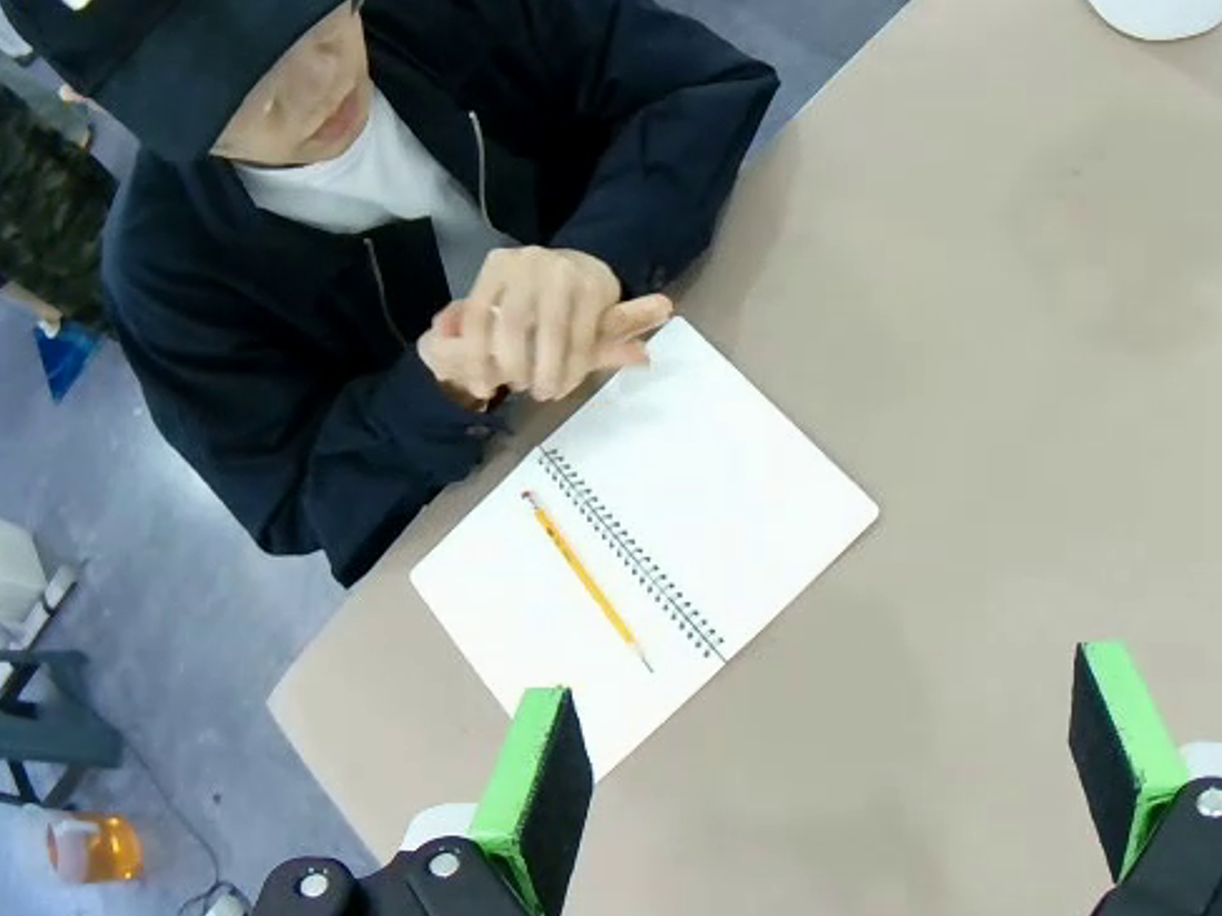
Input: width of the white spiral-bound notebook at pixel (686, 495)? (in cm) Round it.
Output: 28
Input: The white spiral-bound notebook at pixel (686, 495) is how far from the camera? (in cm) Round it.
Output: 62
